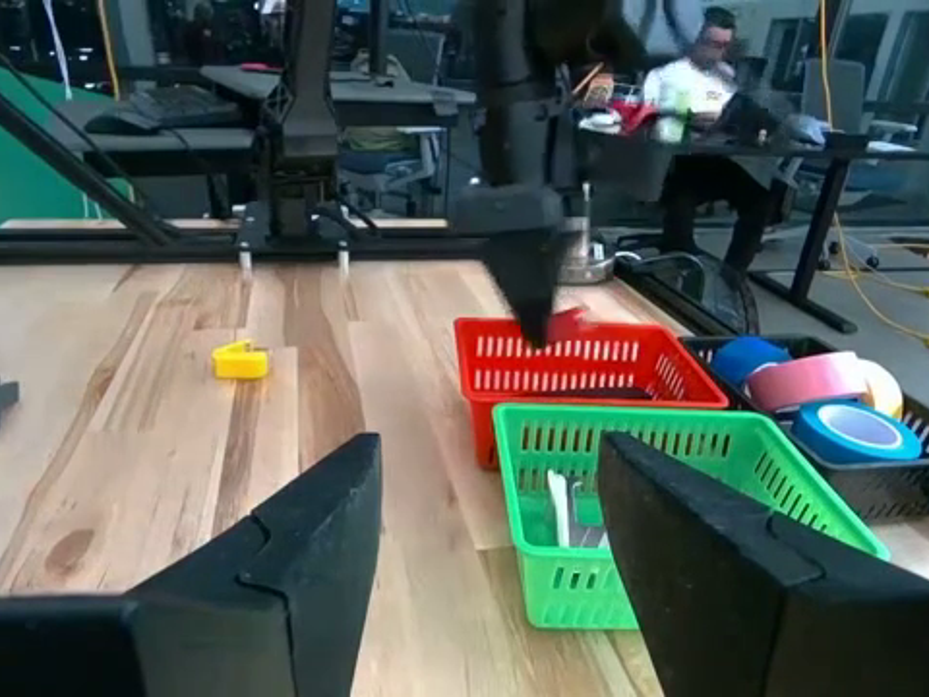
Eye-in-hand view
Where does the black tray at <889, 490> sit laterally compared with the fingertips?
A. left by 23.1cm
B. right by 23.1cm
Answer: B
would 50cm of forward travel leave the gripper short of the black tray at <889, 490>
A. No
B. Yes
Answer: A
